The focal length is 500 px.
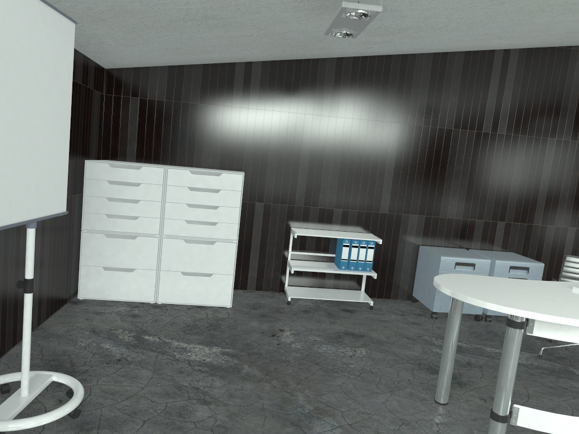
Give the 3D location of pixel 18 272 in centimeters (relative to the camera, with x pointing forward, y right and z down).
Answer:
(309, -167, 34)

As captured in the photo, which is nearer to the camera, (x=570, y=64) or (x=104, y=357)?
(x=104, y=357)

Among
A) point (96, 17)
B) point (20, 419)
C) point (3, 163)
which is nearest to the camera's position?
point (3, 163)

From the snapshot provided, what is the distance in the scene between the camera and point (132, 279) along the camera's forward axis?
4228mm

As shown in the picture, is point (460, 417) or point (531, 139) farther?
point (531, 139)

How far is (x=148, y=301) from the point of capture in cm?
429

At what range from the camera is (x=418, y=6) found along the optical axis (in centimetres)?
323

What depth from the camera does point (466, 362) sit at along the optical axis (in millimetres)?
3572

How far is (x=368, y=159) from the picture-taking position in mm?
4873

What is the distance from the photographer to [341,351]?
358 cm

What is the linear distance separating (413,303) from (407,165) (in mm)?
1379

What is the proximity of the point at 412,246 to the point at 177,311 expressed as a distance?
7.83 feet

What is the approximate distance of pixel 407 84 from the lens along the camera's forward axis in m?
4.83

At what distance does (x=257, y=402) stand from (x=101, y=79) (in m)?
3.20

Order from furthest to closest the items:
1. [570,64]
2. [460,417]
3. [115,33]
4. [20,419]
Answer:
[570,64] > [115,33] > [460,417] > [20,419]

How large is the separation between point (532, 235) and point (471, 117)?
138 cm

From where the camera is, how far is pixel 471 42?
175 inches

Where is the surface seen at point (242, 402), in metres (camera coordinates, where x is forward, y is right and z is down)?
(2.71, -0.26, 1.00)

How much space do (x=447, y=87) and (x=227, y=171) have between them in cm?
230

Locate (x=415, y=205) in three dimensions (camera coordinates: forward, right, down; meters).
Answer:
(4.97, 1.25, -0.11)

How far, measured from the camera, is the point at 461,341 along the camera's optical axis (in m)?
4.01

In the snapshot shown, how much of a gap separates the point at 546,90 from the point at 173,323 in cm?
416

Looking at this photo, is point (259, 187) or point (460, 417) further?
point (259, 187)
